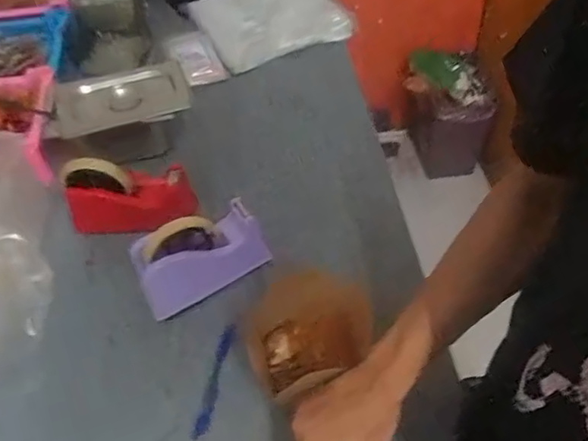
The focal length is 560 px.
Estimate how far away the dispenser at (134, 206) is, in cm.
75.4
